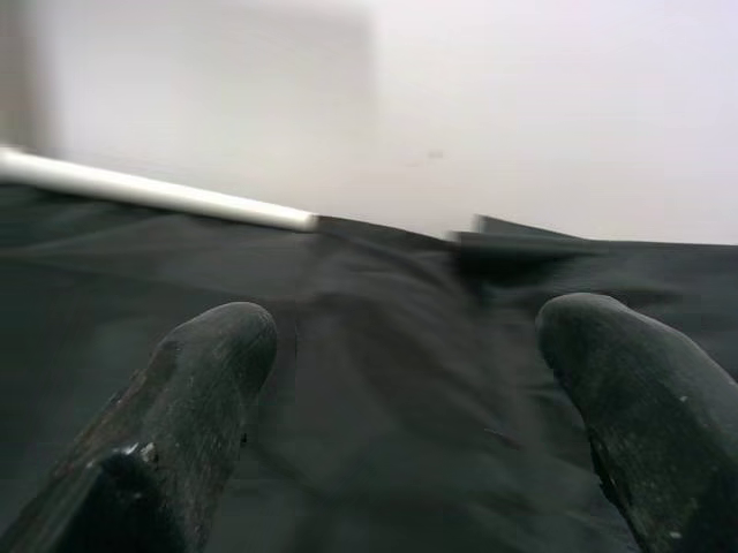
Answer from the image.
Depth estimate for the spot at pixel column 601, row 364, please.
Approx. 7.9 centimeters.
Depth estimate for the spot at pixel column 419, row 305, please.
Approx. 41.3 centimeters.
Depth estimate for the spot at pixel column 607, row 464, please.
Approx. 7.6 centimeters.
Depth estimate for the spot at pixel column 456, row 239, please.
Approx. 52.3 centimeters.
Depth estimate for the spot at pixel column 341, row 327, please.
Approx. 33.3 centimeters.
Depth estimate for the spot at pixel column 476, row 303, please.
Approx. 45.3 centimeters.
